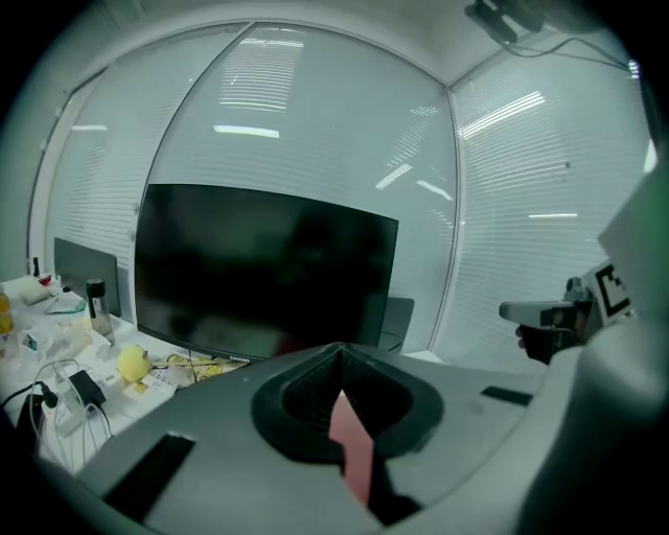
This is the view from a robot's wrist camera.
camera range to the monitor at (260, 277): 288 millimetres
